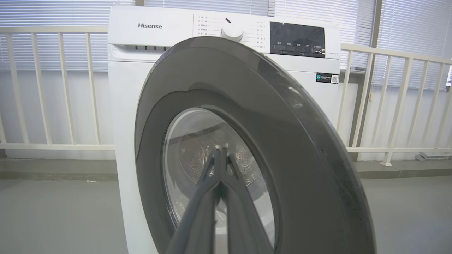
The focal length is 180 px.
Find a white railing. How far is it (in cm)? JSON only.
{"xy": [390, 148], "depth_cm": 132.8}
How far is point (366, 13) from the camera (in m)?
1.17
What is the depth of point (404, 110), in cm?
128.8
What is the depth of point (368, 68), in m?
1.18
